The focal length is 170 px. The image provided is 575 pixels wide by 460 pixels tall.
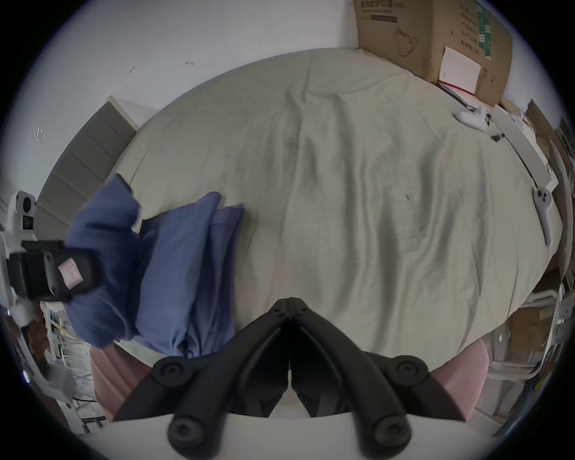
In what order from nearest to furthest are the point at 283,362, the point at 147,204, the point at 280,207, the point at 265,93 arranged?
the point at 283,362 < the point at 280,207 < the point at 147,204 < the point at 265,93

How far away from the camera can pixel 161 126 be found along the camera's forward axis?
1.525ft

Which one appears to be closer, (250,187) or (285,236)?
(285,236)

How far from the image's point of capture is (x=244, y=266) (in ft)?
0.539

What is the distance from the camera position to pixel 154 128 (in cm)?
50.0

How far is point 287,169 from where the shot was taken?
0.651ft

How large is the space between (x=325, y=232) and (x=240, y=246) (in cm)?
8.8

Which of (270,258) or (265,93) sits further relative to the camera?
(265,93)

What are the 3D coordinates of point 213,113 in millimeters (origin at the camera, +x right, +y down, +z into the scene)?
(-187, -298, 341)

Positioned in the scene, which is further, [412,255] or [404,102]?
[404,102]

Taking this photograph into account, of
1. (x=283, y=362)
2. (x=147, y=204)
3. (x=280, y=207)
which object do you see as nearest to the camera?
(x=283, y=362)

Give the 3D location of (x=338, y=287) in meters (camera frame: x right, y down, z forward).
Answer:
(0.044, 0.049, 0.136)

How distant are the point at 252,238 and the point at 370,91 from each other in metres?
0.369

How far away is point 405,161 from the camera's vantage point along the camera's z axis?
16.8 cm

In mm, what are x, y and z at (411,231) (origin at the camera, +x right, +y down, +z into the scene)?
(120, 1, 137)

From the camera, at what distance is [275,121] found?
250 mm

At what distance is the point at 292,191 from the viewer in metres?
0.184

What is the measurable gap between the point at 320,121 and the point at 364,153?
93mm

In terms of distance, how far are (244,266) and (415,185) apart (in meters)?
0.207

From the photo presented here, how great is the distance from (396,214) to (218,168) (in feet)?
0.802

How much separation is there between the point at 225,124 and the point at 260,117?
8.2 centimetres

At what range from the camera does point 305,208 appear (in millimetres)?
172

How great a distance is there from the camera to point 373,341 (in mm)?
112
